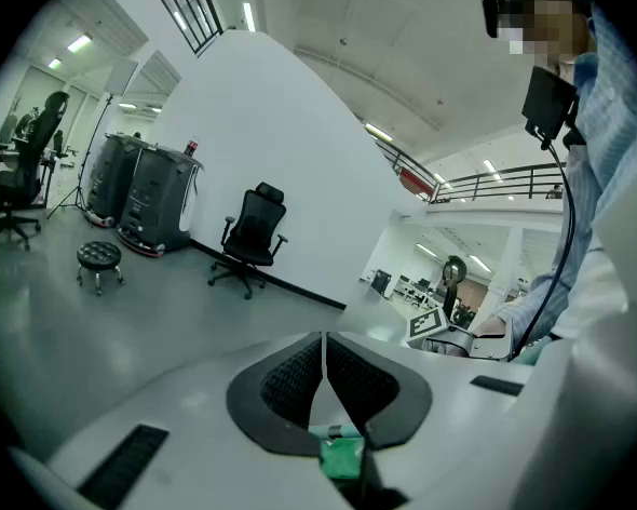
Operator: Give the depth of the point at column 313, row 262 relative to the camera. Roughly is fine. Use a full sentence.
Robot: Seen from the camera, the point at column 313, row 262 lies at a depth of 222cm.
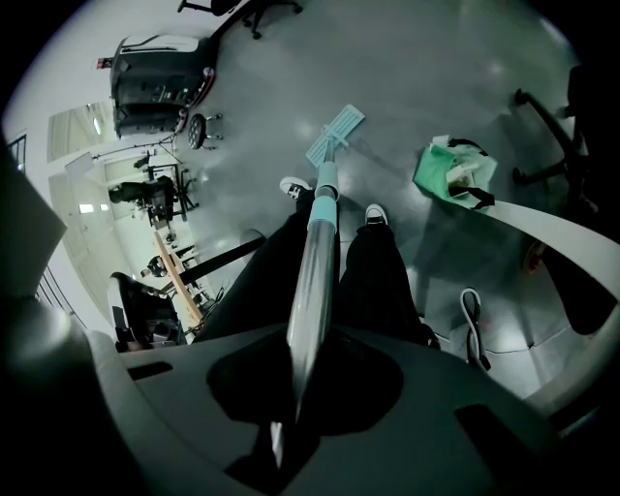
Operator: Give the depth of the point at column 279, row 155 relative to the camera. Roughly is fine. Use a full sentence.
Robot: Seen from the camera, the point at column 279, row 155 lies at a depth of 85cm.
